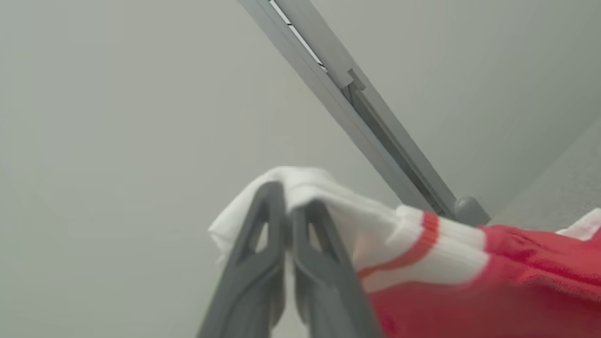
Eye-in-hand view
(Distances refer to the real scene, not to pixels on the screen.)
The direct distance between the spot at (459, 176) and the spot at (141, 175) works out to 17 in.
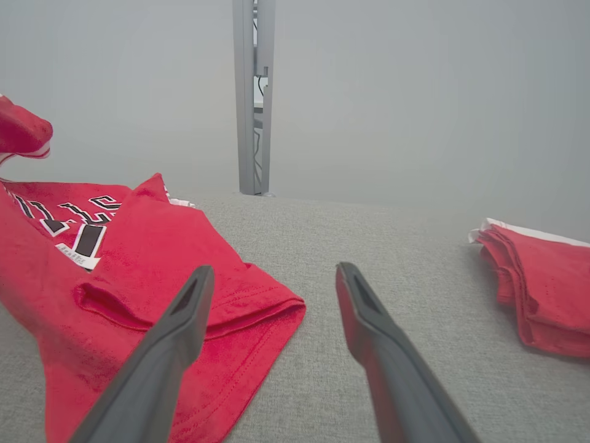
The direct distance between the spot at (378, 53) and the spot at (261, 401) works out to 24 in.
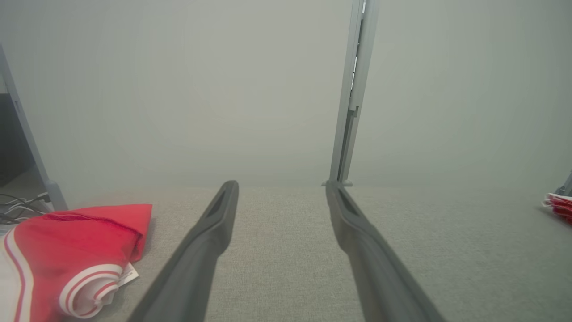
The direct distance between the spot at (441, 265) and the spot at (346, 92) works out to 21 in.
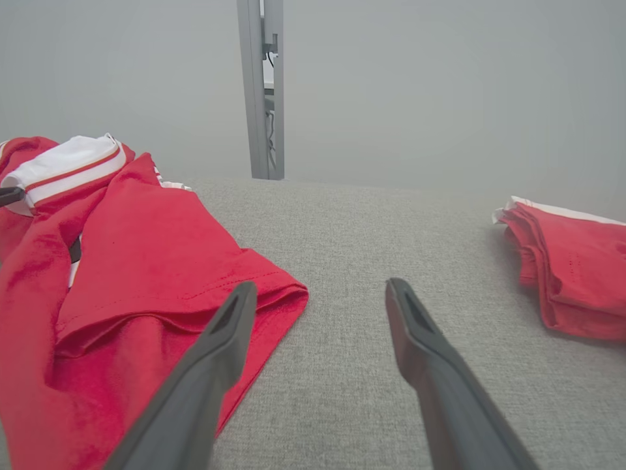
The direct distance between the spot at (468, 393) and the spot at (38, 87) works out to 34 in.
